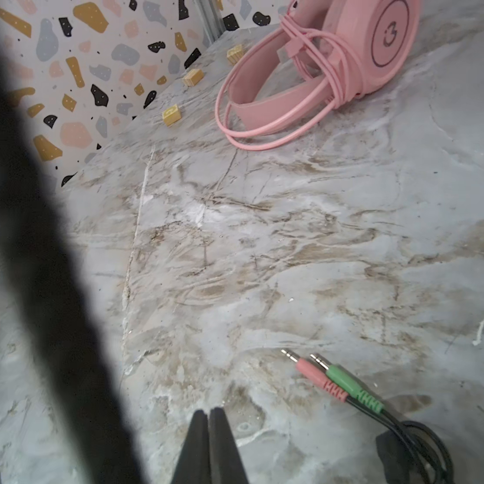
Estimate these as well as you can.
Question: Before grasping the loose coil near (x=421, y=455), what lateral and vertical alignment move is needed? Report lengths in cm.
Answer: right: 10.9 centimetres / down: 6.3 centimetres

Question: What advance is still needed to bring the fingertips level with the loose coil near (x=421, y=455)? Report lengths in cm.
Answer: approx. 2.8 centimetres

